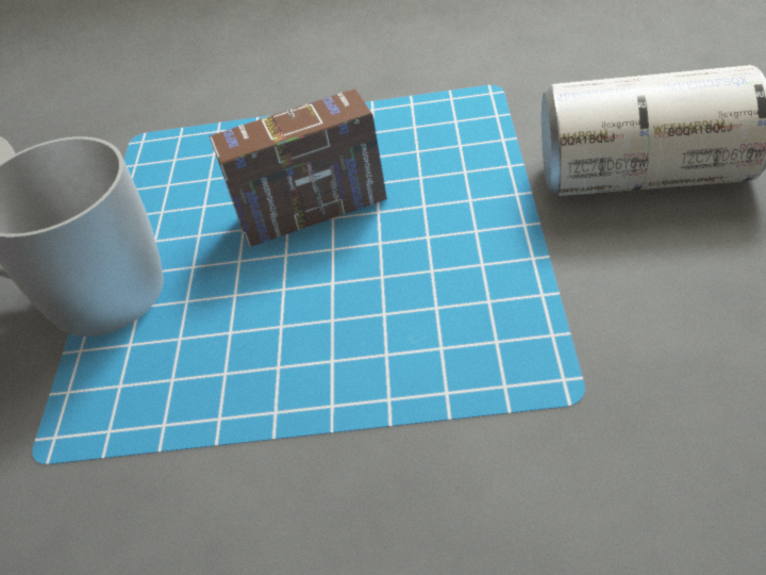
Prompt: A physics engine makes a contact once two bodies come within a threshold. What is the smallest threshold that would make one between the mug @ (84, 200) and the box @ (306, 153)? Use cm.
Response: 5

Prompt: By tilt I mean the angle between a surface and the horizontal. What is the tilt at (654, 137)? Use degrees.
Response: 59

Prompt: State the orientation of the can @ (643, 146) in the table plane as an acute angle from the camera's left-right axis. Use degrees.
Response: 2

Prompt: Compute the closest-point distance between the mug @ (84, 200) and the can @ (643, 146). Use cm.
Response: 23

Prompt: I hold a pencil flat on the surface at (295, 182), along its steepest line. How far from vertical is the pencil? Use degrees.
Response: 0

